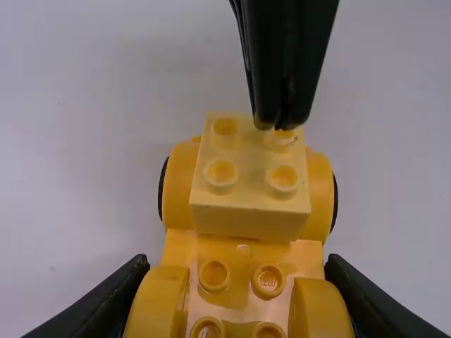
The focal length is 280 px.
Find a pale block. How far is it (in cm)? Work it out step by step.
Position in the image: (250, 220)
Endpoints: (194, 170), (308, 184)
Span in the image = √((308 − 194)² + (184 − 170)²) = 115 px
True span ≈ 3.2 cm
Distance = focal length × true span ÷ span in the image = 280 × 3.2 ÷ 115 = 7.8 cm
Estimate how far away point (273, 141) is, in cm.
8.0
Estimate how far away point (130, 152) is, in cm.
13.3
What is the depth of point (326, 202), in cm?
8.6
